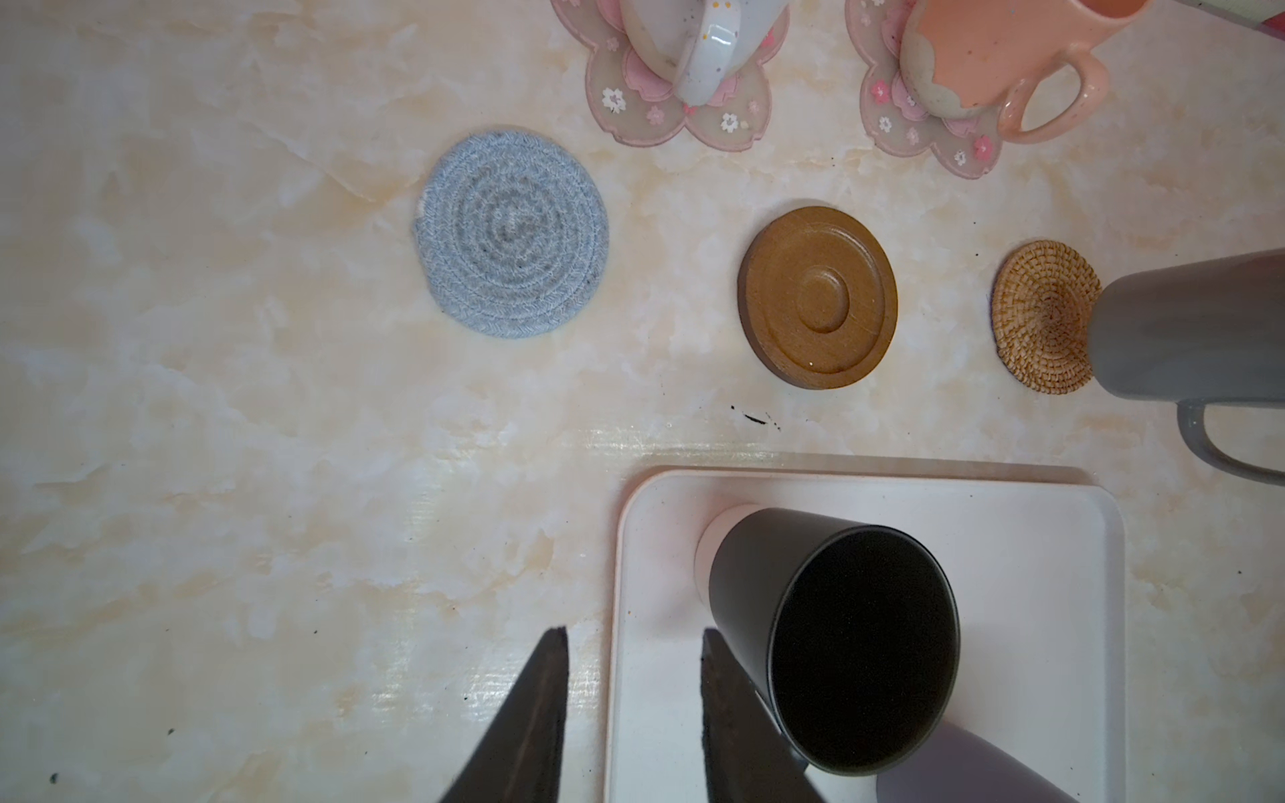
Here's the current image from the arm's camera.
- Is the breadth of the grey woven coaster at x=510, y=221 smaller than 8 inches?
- yes
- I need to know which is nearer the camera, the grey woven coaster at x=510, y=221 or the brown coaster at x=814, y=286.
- the grey woven coaster
